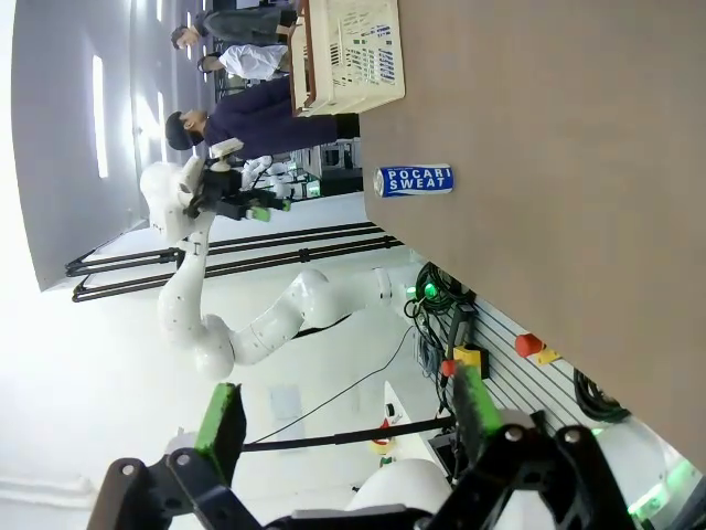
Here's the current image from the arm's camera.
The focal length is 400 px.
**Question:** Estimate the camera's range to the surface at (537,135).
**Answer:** Maybe 43cm.

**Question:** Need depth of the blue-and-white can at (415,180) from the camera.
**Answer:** 65cm, roughly.

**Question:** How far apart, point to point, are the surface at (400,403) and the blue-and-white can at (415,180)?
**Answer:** Roughly 84cm in a straight line.

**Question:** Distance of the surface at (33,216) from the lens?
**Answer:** I'd say 184cm.

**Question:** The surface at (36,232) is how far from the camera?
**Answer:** It's roughly 186cm from the lens.

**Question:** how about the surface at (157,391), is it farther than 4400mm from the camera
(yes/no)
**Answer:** No.

